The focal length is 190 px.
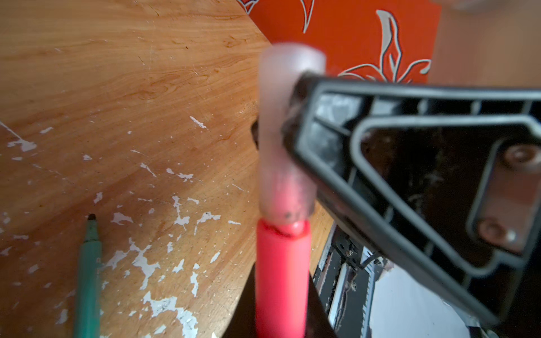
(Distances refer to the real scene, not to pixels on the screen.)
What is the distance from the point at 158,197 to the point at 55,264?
0.092 meters

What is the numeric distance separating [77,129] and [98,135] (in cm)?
1.8

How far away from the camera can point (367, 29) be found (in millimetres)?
507

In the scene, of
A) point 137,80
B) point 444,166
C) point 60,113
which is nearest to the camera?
point 444,166

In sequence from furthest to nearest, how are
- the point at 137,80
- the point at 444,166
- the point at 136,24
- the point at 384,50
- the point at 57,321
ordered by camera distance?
the point at 384,50 > the point at 136,24 > the point at 137,80 > the point at 57,321 > the point at 444,166

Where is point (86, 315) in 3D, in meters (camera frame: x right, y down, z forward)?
(-0.152, 0.116, 0.153)

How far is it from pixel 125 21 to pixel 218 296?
1.342 feet

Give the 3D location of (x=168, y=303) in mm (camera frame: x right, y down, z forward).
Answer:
(-108, 134, 192)

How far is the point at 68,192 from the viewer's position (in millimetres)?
186

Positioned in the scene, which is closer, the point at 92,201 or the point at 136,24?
the point at 92,201

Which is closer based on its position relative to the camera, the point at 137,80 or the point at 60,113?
the point at 60,113

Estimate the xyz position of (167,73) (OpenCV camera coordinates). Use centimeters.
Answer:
(-17.6, -13.6, 31.0)

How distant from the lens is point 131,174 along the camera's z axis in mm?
222

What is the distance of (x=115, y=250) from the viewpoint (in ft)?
0.614

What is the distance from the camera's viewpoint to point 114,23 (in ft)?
0.966

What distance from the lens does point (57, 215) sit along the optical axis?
17.5 cm

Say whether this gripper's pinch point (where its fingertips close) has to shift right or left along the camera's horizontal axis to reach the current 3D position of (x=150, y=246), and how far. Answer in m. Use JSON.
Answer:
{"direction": "left", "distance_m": 0.133}

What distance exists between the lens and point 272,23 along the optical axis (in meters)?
0.617

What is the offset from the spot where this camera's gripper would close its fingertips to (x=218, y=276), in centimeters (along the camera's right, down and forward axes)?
(-6.7, 7.7, 13.3)

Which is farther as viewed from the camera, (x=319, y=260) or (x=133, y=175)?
(x=319, y=260)

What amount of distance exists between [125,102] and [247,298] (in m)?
0.290

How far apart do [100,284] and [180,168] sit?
0.433 feet

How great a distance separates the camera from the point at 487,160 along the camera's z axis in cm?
5.5

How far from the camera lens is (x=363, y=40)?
0.522 metres

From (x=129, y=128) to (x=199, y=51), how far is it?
0.708 ft

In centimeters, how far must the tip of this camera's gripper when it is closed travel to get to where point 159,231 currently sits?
17.8

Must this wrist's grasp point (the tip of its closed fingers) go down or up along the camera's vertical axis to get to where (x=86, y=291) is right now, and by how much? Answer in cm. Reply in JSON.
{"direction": "down", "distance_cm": 5.0}
